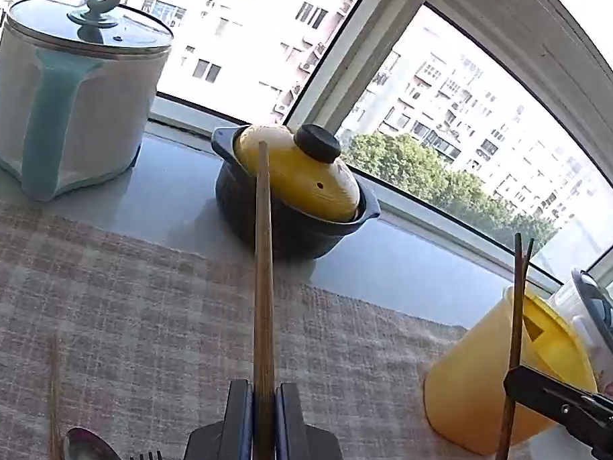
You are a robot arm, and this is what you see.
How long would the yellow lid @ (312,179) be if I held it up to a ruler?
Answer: 140 millimetres
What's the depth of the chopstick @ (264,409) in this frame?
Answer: 112 millimetres
